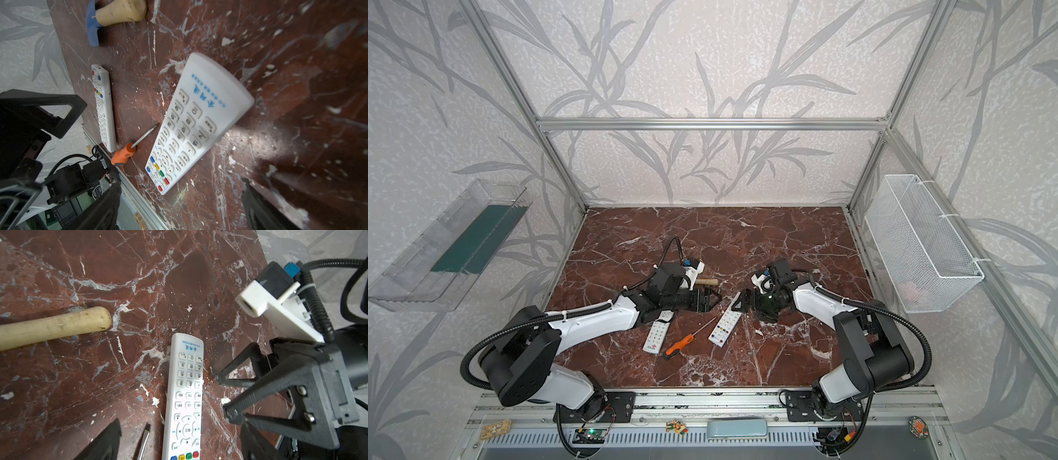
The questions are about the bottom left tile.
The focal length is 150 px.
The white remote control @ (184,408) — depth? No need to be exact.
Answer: 19 centimetres
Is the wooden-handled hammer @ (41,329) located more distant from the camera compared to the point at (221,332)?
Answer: No
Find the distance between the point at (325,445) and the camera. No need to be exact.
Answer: 12 centimetres
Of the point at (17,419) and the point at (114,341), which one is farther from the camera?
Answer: The point at (114,341)
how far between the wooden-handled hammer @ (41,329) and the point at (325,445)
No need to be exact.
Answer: 24 centimetres
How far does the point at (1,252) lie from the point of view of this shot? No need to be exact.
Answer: 12 centimetres
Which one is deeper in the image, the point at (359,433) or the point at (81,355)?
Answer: The point at (359,433)
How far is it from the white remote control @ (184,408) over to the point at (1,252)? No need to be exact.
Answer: 22 centimetres
